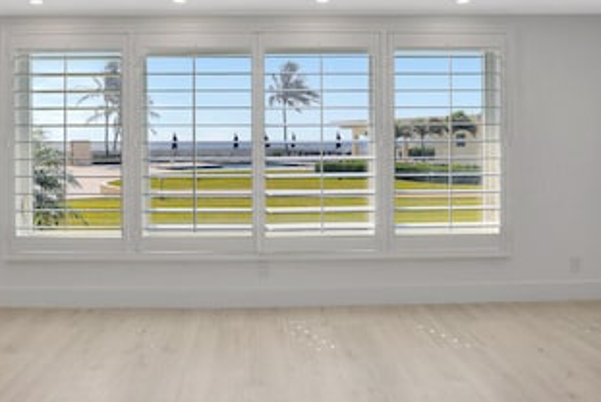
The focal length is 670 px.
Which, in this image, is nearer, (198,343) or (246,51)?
(198,343)

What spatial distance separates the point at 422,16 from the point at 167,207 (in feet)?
7.86

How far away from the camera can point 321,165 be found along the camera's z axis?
16.2 ft

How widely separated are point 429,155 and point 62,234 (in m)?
2.80

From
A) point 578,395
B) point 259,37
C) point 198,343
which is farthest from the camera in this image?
point 259,37

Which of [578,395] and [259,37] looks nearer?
[578,395]

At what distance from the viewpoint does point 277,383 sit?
3.49 metres

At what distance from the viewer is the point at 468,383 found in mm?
3541

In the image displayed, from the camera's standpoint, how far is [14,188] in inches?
190

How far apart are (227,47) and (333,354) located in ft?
7.68

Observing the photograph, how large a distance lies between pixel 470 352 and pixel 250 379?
52.7 inches

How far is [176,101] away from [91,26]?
85 cm

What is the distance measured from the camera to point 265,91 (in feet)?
16.1

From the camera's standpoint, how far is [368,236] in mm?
5062

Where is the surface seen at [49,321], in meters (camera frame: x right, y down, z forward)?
(-1.73, 0.82, 4.55)

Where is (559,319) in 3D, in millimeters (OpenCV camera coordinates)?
(1757, 794, 4755)

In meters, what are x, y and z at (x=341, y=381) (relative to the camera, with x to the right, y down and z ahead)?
(0.20, 0.91, 3.53)

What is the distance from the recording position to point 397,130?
503 centimetres

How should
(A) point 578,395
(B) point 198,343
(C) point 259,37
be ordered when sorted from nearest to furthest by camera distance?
(A) point 578,395, (B) point 198,343, (C) point 259,37

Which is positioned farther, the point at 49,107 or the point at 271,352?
the point at 49,107

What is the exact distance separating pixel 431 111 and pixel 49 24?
2.94 m

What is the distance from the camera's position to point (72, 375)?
3.56 metres

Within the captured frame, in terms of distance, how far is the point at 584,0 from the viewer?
4.57 m
